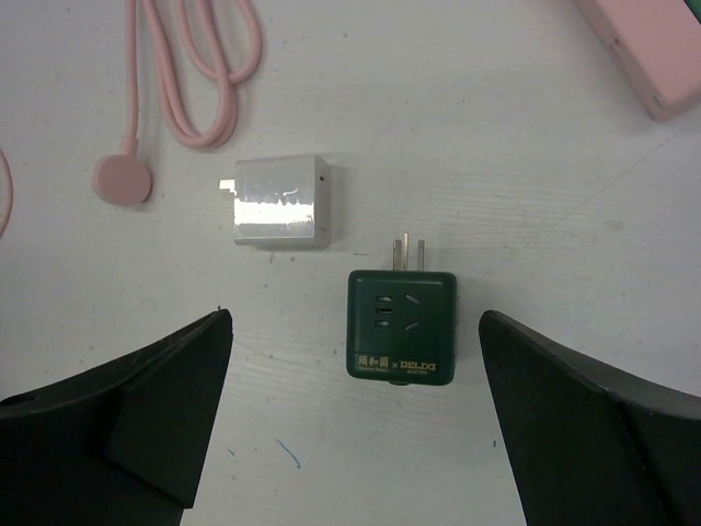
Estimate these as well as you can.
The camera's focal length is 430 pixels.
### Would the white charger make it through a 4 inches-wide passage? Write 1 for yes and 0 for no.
1

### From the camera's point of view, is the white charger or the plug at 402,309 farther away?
the white charger

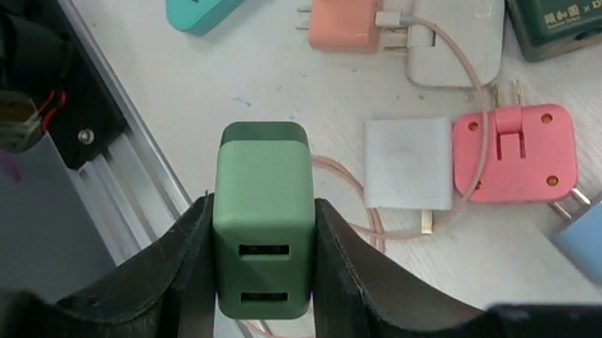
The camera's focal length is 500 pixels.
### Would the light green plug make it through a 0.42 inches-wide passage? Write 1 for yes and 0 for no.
0

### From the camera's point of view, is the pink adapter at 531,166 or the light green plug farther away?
the pink adapter

